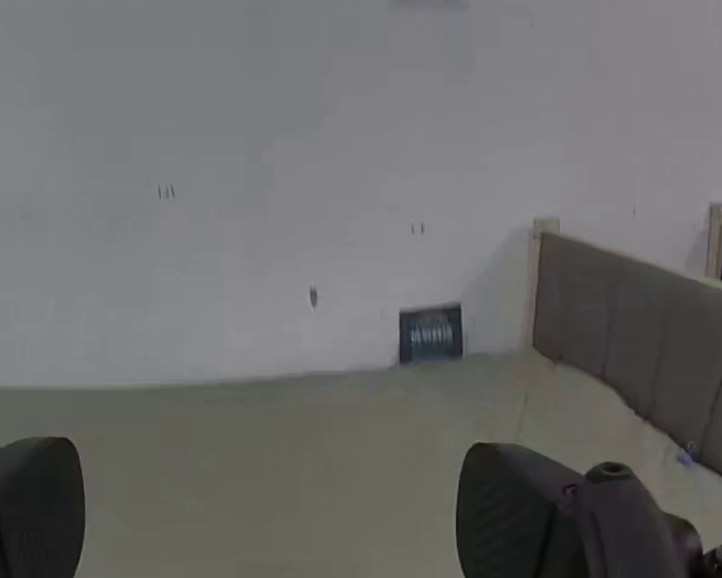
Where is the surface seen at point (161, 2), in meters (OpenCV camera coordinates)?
(-0.446, -0.659, 0.968)

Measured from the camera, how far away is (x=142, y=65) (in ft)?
3.275

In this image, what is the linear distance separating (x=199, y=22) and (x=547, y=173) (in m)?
0.980

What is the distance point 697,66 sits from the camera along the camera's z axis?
1349mm

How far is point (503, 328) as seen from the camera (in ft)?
4.602

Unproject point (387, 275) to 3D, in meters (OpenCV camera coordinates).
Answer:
(0.067, -0.034, 1.277)

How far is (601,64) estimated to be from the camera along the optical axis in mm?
1270

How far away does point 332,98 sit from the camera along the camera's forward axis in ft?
3.702

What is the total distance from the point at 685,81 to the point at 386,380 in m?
1.326

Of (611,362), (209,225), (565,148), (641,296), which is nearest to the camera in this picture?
(641,296)

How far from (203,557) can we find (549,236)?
1.056 metres

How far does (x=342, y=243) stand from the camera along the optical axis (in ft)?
4.026

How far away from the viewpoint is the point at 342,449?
3.009 ft

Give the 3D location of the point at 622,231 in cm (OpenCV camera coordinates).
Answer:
(80.6, -15.0, 142.7)

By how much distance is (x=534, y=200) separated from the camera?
1.325 metres

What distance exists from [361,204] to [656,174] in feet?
3.175

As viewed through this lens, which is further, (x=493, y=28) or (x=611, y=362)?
(x=493, y=28)

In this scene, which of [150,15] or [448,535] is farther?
[150,15]

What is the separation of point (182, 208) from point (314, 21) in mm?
544

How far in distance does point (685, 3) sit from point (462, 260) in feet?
3.838

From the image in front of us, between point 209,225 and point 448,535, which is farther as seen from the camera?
point 209,225

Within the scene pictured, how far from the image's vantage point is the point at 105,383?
1.151 metres

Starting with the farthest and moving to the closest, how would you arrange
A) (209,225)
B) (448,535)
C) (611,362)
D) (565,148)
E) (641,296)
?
(565,148) → (209,225) → (611,362) → (641,296) → (448,535)
